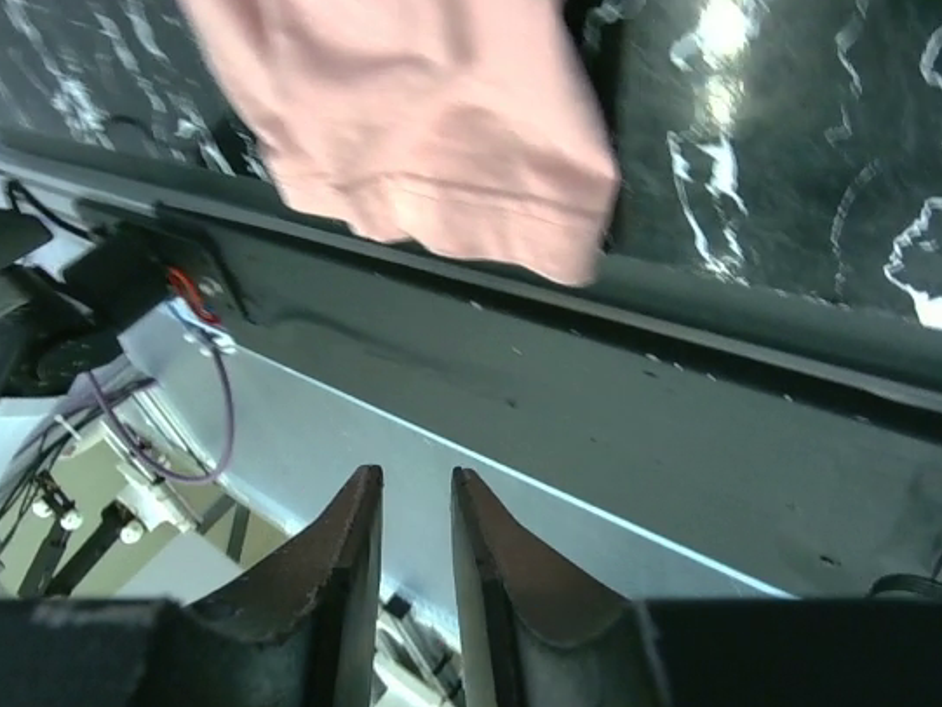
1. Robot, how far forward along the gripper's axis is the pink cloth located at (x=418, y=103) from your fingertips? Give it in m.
0.129m.
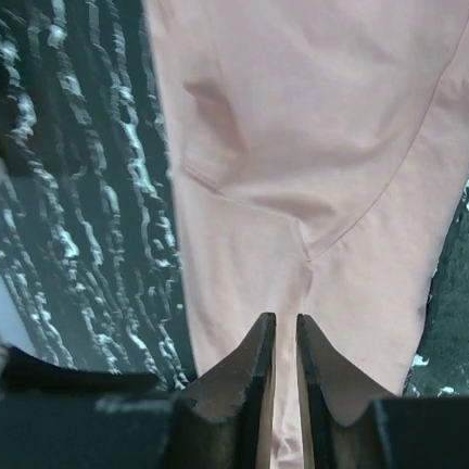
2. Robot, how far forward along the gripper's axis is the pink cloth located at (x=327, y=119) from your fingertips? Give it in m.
0.129m.
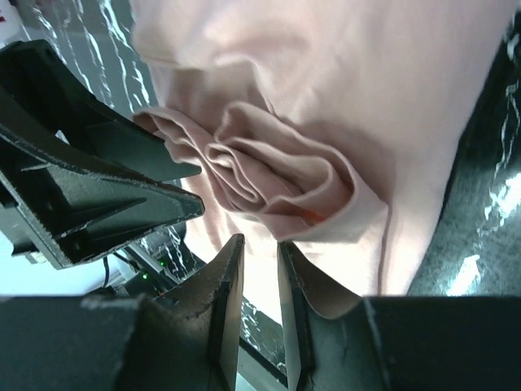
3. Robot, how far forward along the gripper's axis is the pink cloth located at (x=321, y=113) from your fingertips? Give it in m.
0.032m.
